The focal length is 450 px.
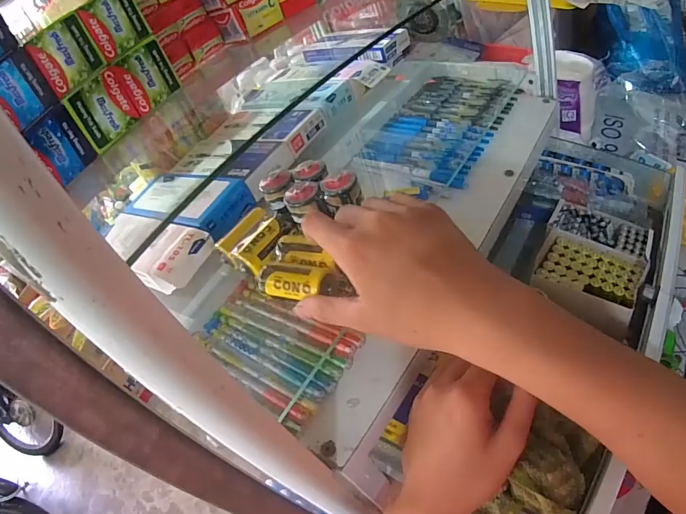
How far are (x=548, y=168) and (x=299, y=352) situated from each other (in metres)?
0.402

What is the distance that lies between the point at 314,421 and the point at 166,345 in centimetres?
18.9

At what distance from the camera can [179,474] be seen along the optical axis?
0.460 ft

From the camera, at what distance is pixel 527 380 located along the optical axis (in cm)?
22.4

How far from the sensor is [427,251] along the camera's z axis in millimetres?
257

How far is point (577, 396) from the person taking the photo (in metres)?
0.213

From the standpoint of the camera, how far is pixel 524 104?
528 mm

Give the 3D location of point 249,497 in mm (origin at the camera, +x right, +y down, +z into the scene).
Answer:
(-42, 104, 173)

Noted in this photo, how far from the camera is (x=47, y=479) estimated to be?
156.7cm

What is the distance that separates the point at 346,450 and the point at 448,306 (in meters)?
0.133

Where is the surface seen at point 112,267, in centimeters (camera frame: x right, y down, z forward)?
(-7.4, 0.1, 13.1)

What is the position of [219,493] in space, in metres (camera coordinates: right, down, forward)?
(-0.051, 0.095, 0.159)

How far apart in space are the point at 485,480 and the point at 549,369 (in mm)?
93

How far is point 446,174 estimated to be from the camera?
45.8cm

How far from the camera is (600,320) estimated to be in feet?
1.239

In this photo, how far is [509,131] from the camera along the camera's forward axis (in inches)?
19.45
